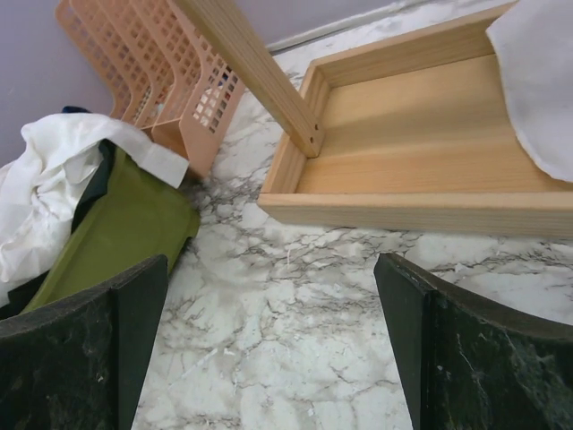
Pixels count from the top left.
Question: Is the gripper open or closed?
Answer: The gripper is open, with a wide gap between its two dark fingers.

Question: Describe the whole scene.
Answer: A gripper with two dark fingers is above a white and grey marble-patterned surface. A shallow wooden tray with a wooden post and a piece of white cloth is at the upper right. On the left are a green fabric container with white cloth over it and a peach-coloured plastic basket.

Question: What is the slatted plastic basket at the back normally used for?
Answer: It is normally used for holding or carrying things such as laundry.

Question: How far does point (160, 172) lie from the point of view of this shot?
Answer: 19.2 inches

